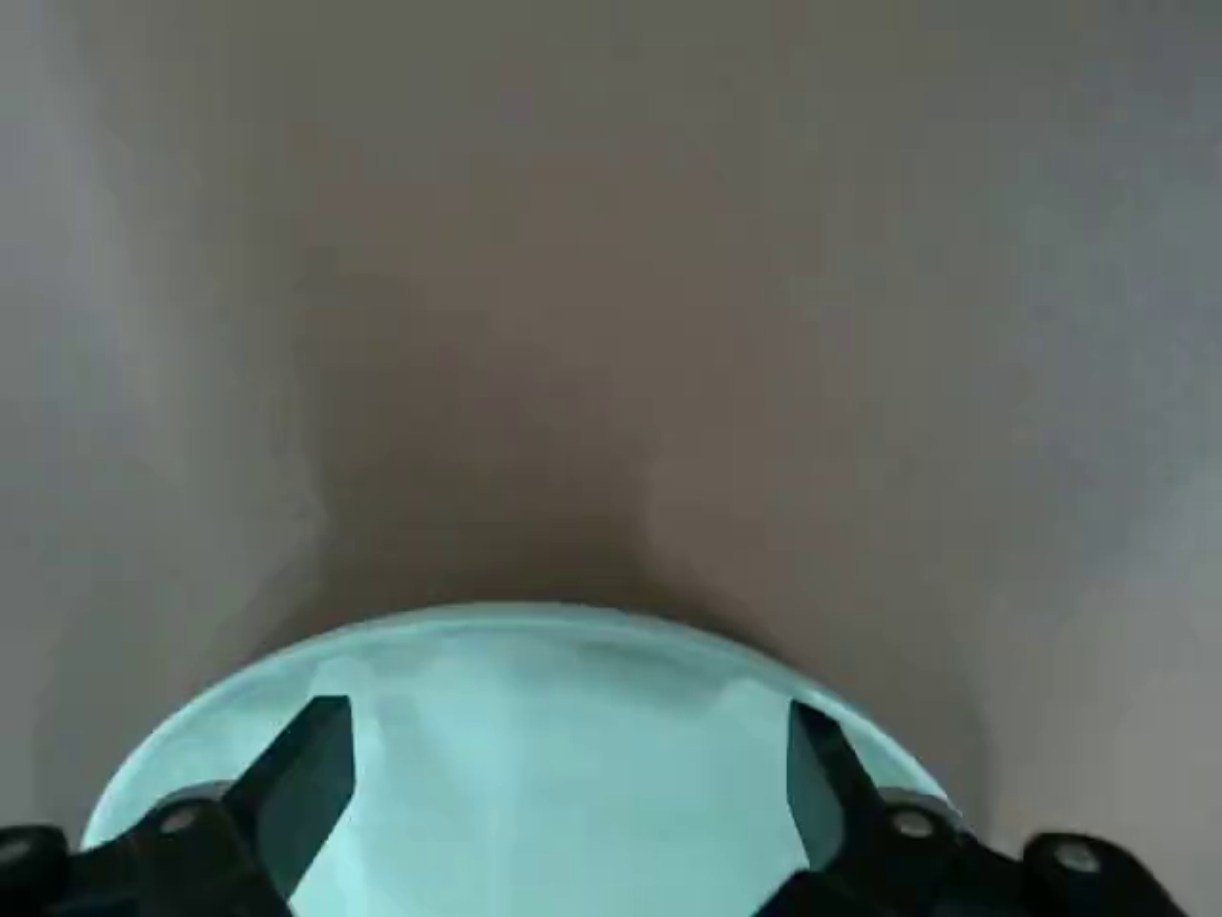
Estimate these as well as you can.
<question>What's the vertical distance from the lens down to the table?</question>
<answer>0.129 m.</answer>
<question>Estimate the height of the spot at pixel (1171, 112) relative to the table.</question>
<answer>0.000 m.</answer>
